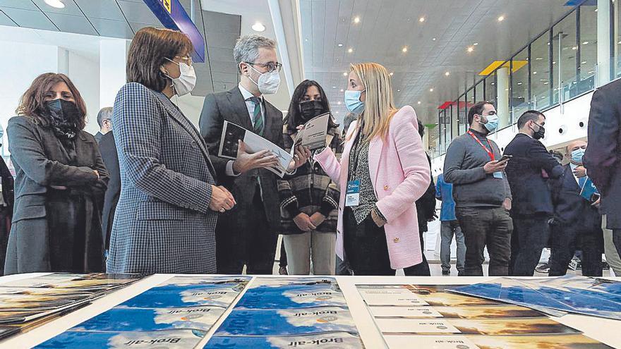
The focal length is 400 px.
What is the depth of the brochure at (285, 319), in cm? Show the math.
Endpoints: (219, 326), (354, 322)
Real size ~ 19.2 cm
Size in the image = sqrt((354 - 219)**2 + (326 - 322)**2) = 135 px
Depth = focal length * real size / size in the image = 400 * 19.2 / 135 = 56.9 cm
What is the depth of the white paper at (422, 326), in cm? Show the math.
Endpoints: (377, 325), (455, 326)
Real size ~ 10.9 cm
Size in the image = sqrt((455 - 377)**2 + (326 - 325)**2) = 78 px
Depth = focal length * real size / size in the image = 400 * 10.9 / 78 = 55.9 cm
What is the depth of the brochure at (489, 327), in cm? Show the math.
Endpoints: (377, 326), (567, 326)
Real size ~ 26.5 cm
Size in the image = 567 - 377 = 190 px
Depth = focal length * real size / size in the image = 400 * 26.5 / 190 = 55.8 cm
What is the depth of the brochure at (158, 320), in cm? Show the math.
Endpoints: (86, 320), (218, 318)
Real size ~ 19.1 cm
Size in the image = sqrt((218 - 86)**2 + (320 - 318)**2) = 132 px
Depth = focal length * real size / size in the image = 400 * 19.1 / 132 = 57.9 cm
